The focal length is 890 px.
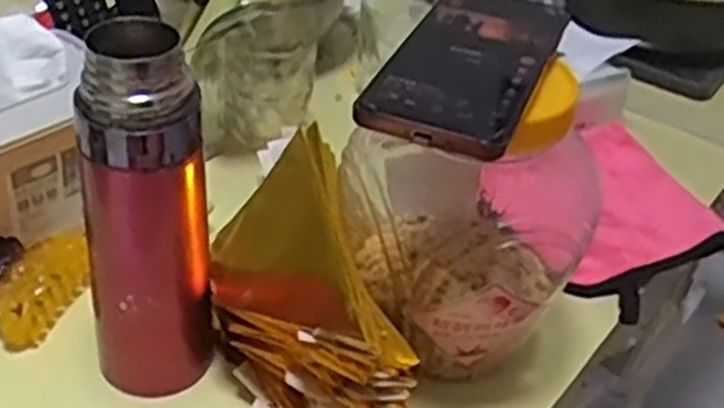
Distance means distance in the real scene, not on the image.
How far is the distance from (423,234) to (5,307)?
0.265m

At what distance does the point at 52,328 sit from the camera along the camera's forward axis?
22.01 inches

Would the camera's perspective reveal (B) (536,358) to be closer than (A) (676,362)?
Yes

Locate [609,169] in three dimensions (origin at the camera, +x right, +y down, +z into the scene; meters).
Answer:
(0.194, -0.027, 0.707)

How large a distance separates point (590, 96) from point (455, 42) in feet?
0.950

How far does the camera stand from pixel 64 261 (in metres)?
0.565

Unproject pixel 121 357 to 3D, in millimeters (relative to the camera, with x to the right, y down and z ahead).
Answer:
(-137, 87, 506)

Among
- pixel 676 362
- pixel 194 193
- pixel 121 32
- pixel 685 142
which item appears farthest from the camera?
pixel 676 362

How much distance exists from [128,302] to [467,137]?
0.678ft

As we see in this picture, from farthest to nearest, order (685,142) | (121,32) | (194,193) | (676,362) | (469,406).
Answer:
1. (676,362)
2. (685,142)
3. (469,406)
4. (194,193)
5. (121,32)

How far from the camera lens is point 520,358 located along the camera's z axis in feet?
1.829

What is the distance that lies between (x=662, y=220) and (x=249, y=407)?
33.8 centimetres

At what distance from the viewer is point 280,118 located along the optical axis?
0.730 meters

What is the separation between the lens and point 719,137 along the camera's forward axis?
81.3 centimetres

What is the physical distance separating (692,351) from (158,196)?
0.693m

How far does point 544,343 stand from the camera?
572 millimetres

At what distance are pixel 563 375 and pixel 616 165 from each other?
0.653 ft

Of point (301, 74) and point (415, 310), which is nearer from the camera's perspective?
point (415, 310)

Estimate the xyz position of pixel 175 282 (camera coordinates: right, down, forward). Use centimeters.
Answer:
(-10.3, 4.3, 48.9)

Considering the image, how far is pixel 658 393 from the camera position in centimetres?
98.6

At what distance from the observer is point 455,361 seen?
21.09 inches

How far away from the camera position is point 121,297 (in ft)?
1.578
